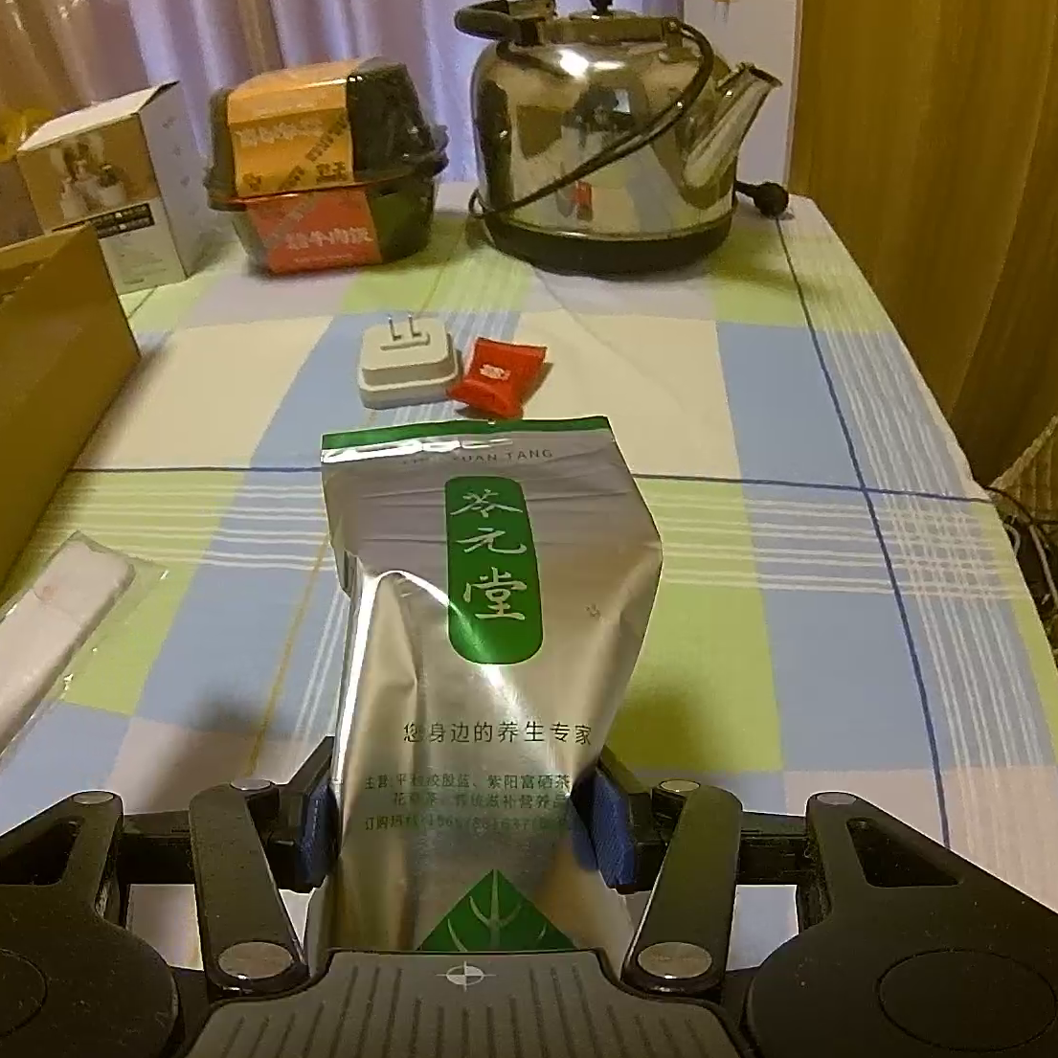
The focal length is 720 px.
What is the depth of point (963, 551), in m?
0.32
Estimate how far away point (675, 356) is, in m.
0.44
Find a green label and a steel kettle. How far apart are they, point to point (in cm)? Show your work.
Green label: pixel (488, 610), depth ≈ 12.1 cm
Steel kettle: pixel (610, 148), depth ≈ 43.0 cm
Gap across the image ≈ 32.6 cm
Depth gap = 43.0 − 12.1 = 30.9 cm
Total distance = √(gap across the image² + depth gap²) = √(32.6² + 30.9²) = 44.9 cm
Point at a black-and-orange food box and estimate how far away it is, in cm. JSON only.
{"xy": [323, 174], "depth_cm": 47.4}
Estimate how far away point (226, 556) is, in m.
0.37
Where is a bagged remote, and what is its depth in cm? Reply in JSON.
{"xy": [16, 628], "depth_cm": 20.8}
